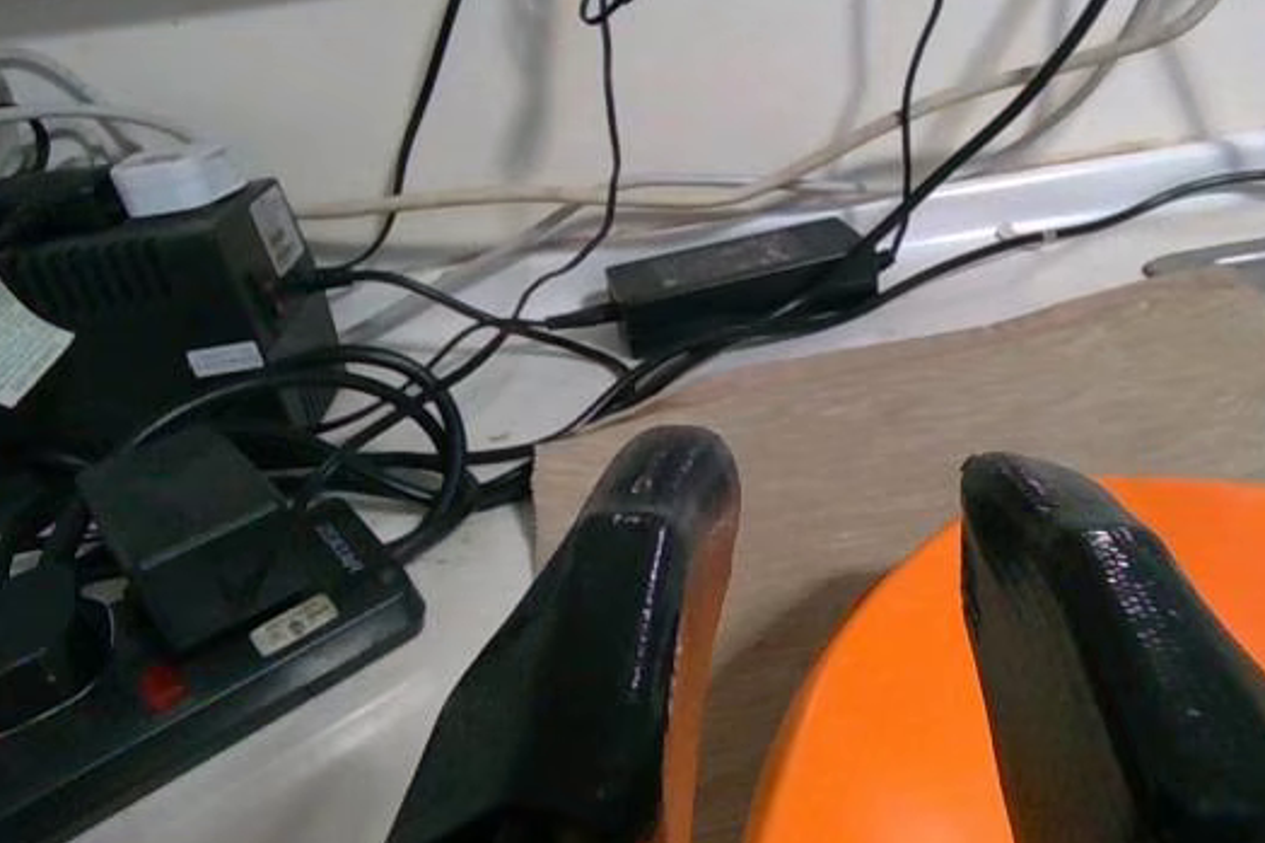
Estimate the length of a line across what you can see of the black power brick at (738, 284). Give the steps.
Actual span ≈ 13.4 cm
Opposite edges: (617, 314), (877, 252)
Apparent span = √((877 − 617)² + (314 − 252)²) = 267 px
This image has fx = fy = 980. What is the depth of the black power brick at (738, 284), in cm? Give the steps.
Depth = focal length × actual span ÷ apparent span = 980 × 13.4 ÷ 267 = 49.2 cm
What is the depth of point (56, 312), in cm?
38.3
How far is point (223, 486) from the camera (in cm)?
28.1
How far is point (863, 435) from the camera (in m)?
0.393
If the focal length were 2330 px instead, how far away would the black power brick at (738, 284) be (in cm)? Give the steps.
Depth = focal length × actual span ÷ apparent span = 2330 × 13.4 ÷ 267 = 116.9 cm
